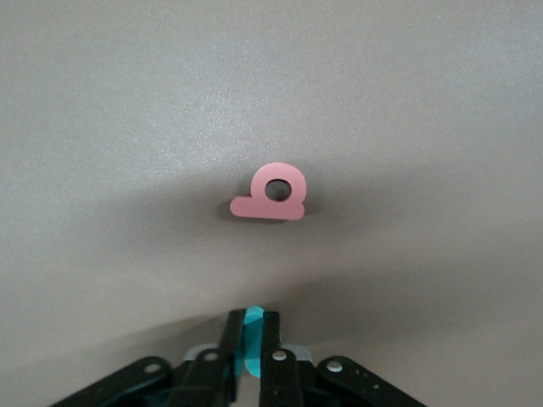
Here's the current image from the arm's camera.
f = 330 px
> i need the depth for the cyan letter at x=253, y=339
[mm] Reply in plain English.
Roughly 149 millimetres.
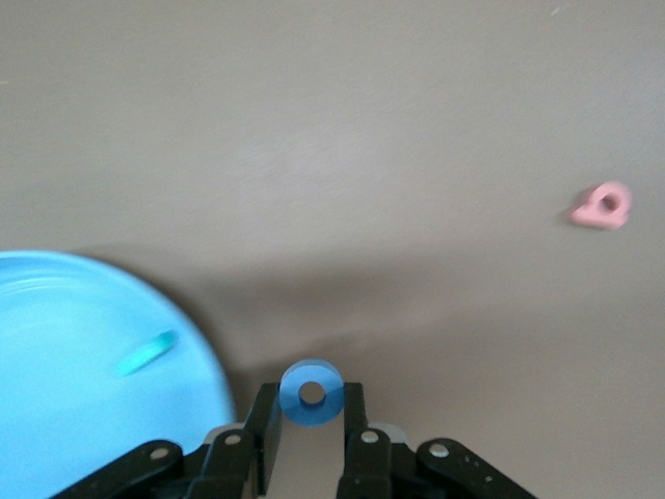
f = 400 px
> i need the depth for the blue plate at x=62, y=375
[mm] Reply in plain English.
Roughly 219 millimetres.
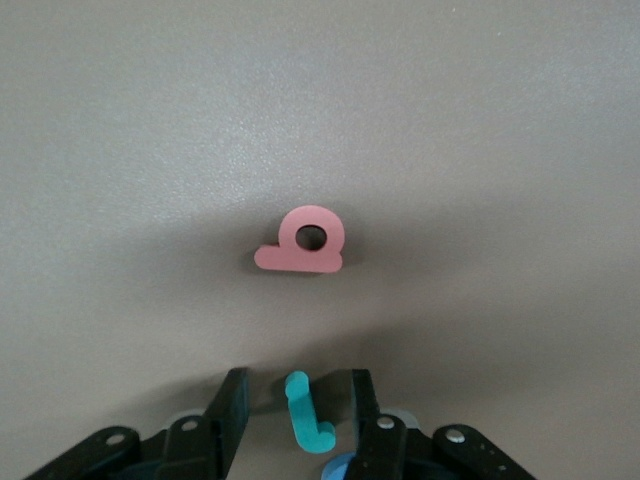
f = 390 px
> i need the depth for the point at x=363, y=379
[mm] Reply in plain English.
Roughly 149 millimetres.
